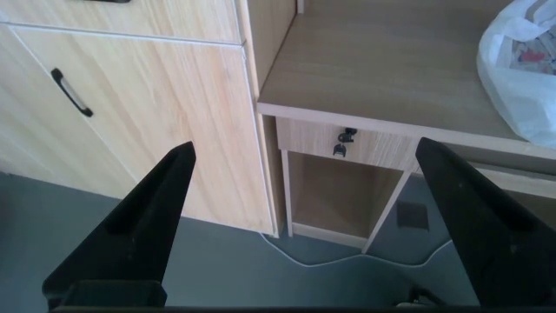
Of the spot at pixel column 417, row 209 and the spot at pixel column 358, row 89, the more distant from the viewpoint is the spot at pixel column 417, row 209.
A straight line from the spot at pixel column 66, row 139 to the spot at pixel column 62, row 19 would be 444 millimeters long.
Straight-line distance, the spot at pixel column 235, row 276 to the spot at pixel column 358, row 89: 785 millimeters.
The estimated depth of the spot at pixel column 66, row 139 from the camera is 806 millimeters.
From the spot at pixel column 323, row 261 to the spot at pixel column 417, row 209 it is 418 millimeters.
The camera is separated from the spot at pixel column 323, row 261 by 1036 millimeters.
